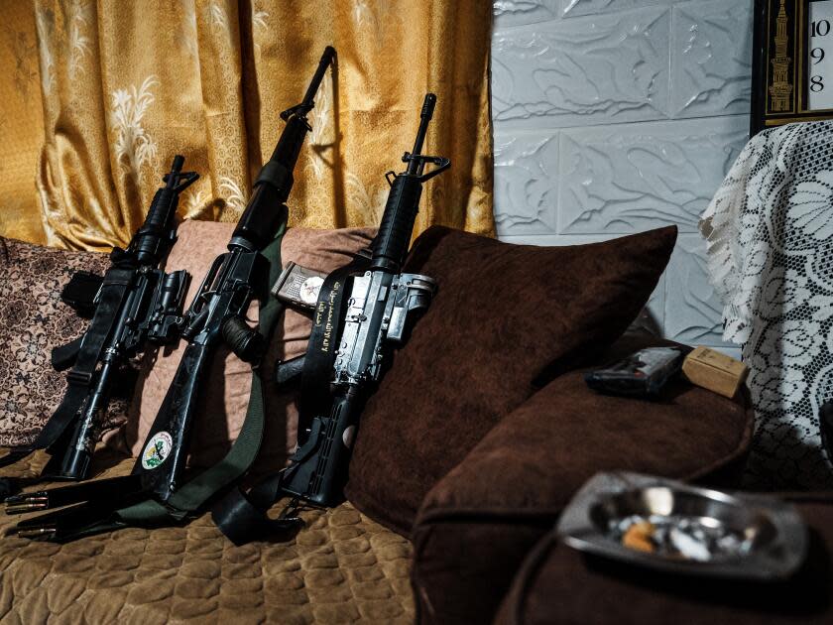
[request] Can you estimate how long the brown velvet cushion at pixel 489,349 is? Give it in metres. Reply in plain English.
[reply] Judging from the image, the brown velvet cushion at pixel 489,349 is about 0.60 m long.
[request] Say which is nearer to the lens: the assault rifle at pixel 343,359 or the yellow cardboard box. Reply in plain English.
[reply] The nearer to the camera, of the assault rifle at pixel 343,359 and the yellow cardboard box, is the yellow cardboard box.
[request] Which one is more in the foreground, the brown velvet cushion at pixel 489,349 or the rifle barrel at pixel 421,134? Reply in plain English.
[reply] Of the rifle barrel at pixel 421,134 and the brown velvet cushion at pixel 489,349, the one nearer the lens is the brown velvet cushion.
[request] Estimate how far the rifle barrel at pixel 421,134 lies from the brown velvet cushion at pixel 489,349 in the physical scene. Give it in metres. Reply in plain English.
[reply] The direct distance between the brown velvet cushion at pixel 489,349 and the rifle barrel at pixel 421,134 works out to 0.50 m.
